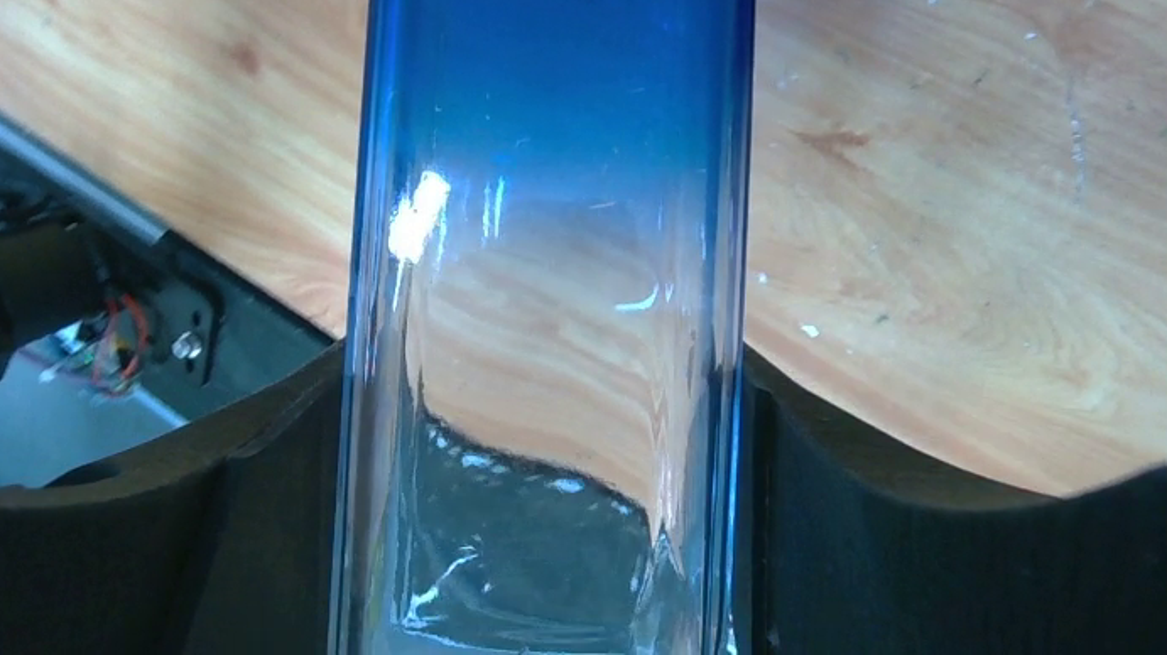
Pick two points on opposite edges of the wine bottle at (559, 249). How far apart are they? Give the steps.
Real size ≈ 5.8 cm
Opposite edges: (353, 246), (745, 252)
Size in pixels = √((745 − 353)² + (252 − 246)²) = 392 px
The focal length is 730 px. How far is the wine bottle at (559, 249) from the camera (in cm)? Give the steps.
Depth = focal length × real size / size in pixels = 730 × 5.8 / 392 = 10.8 cm
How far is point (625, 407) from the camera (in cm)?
10.5
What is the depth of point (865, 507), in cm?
6.3
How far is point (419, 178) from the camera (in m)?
0.106
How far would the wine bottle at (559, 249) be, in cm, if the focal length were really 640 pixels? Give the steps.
Depth = focal length × real size / size in pixels = 640 × 5.8 / 392 = 9.5 cm
